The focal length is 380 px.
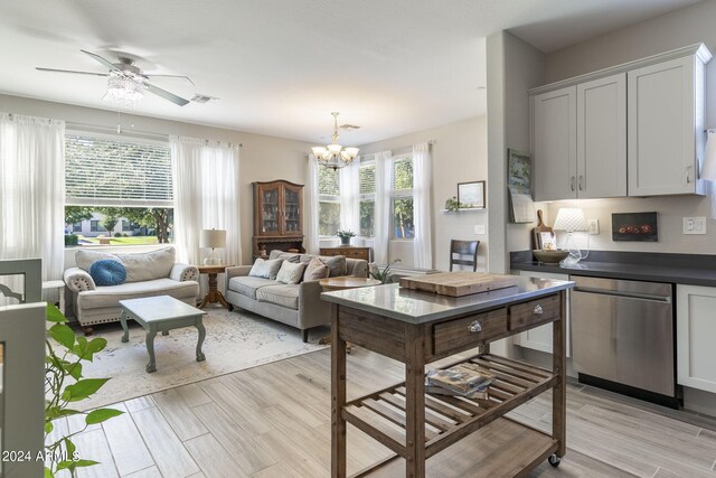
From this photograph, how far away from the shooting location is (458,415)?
5.05 feet

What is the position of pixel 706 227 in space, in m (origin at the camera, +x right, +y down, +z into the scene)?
(2.39, -0.08, 2.61)

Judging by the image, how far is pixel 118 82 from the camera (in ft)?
11.7

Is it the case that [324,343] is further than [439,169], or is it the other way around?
[439,169]

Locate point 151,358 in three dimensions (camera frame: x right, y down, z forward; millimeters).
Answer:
(-1695, 983, 3127)

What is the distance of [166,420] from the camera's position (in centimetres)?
238

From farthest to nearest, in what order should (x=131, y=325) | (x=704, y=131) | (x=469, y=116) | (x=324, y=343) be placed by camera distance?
(x=469, y=116), (x=131, y=325), (x=324, y=343), (x=704, y=131)

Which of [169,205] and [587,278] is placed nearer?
[587,278]

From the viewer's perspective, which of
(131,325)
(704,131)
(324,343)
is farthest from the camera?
(131,325)

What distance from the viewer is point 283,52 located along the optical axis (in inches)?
133

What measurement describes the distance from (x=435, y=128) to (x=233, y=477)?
17.9ft

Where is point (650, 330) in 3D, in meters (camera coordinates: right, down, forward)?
(1.83, 0.57, 2.39)

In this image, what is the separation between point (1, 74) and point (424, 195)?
5.28 m

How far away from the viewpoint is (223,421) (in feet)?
7.72

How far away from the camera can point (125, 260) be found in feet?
16.5

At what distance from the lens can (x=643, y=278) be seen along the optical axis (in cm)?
240

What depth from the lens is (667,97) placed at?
2520 millimetres

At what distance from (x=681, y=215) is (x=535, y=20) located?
1.77 m

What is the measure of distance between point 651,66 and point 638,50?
45 cm

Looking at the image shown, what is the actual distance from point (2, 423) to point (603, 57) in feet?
13.0

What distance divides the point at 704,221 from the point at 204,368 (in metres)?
3.92

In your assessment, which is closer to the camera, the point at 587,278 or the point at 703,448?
the point at 703,448

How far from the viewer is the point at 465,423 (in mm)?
1477
